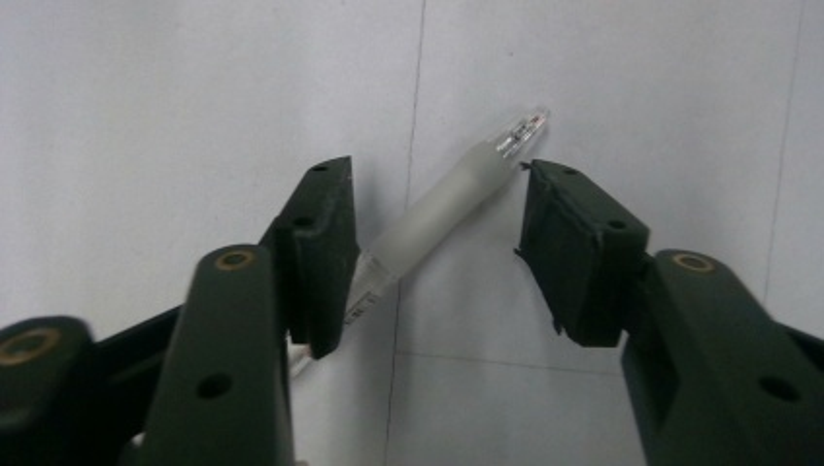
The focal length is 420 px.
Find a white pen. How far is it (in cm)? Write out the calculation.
Pixel: (482, 169)
Opposite edges: (423, 196), (451, 226)
Size in pixels = √((451 - 423)² + (226 - 196)²) = 41 px
Actual size ≈ 1.0 cm
Depth = focal length · actual size / size in pixels = 420 · 1.0 / 41 = 10.2 cm
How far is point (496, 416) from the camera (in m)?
0.113
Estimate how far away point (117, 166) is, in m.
0.118
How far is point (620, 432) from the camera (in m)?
0.111
